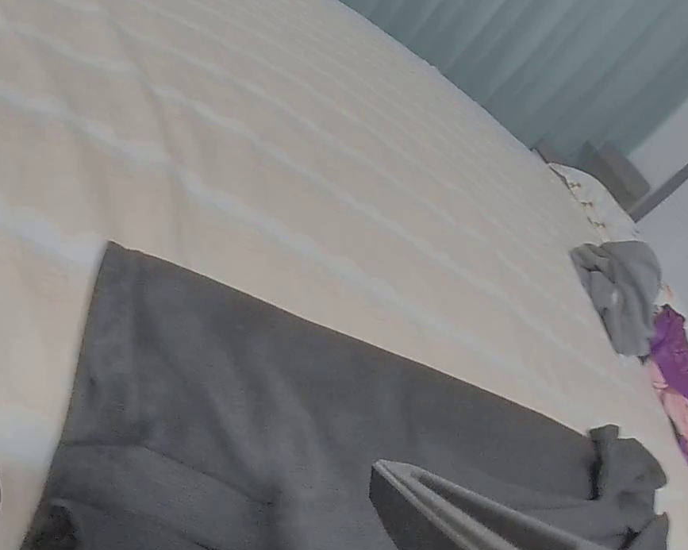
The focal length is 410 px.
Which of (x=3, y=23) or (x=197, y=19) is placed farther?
(x=197, y=19)

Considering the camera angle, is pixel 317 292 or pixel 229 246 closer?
pixel 229 246

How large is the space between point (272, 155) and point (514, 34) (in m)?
1.580

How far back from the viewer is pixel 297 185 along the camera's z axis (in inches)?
10.55

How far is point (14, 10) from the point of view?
0.619 feet

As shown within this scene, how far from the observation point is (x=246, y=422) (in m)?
0.141

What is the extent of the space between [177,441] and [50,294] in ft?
0.226

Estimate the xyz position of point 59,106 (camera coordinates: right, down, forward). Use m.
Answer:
(-0.140, -0.091, 0.168)

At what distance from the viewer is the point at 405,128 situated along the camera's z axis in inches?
20.56

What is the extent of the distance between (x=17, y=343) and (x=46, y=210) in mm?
61

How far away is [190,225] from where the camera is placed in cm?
18.4

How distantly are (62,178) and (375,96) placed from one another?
0.467 meters

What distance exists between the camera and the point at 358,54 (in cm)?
66.6

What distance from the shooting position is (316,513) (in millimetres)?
140

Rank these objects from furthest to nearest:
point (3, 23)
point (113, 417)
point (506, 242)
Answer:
point (506, 242) > point (3, 23) > point (113, 417)

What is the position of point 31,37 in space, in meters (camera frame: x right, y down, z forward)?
(-0.182, -0.156, 0.184)

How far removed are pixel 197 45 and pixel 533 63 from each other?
1615 millimetres

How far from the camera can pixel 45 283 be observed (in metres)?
0.119

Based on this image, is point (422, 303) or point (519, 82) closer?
point (422, 303)

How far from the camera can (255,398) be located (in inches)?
5.89

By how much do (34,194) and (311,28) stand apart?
1.947ft

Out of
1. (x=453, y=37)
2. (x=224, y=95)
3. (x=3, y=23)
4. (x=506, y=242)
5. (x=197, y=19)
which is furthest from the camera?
(x=453, y=37)

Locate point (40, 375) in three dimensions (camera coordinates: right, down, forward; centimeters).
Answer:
(-9.2, 3.3, 10.2)
